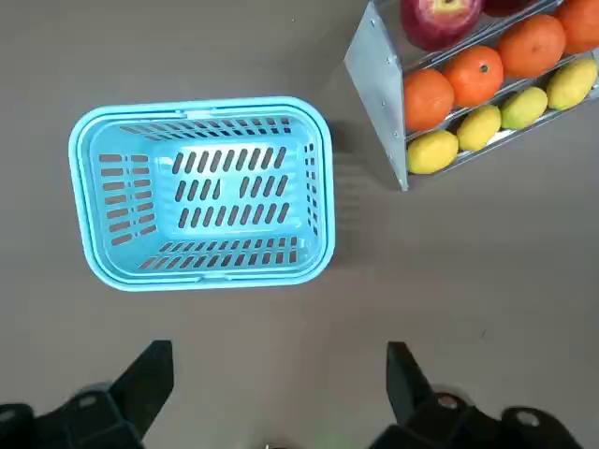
What would it take, sideways and vertically, for the arm to point at the apple at pixel 435,23?
right 13.4 cm / up 22.3 cm
i need the depth for the apple at pixel 435,23
~34.6 cm
